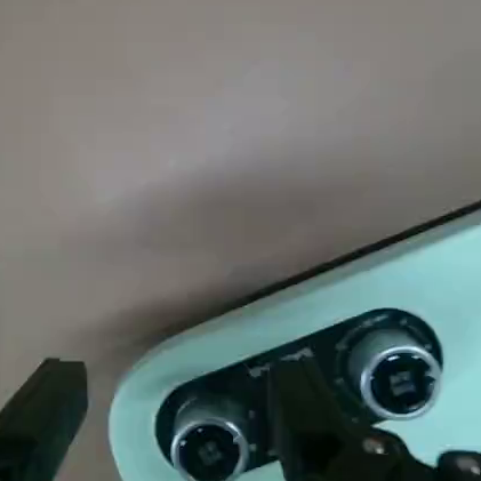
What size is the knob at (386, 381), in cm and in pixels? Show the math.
Real size ≈ 3.3 cm
Endpoints: (365, 403), (422, 346)
Apparent size = √((422 − 365)² + (403 − 346)²) = 81 px
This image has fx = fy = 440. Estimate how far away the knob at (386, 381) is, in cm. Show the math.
Depth = focal length × real size ÷ apparent size = 440 × 3.3 ÷ 81 = 17.9 cm
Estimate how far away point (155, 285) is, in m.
0.253
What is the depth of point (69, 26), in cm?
23.9
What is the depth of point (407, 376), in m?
0.176
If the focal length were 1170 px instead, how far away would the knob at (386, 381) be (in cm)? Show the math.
Depth = focal length × real size ÷ apparent size = 1170 × 3.3 ÷ 81 = 47.7 cm
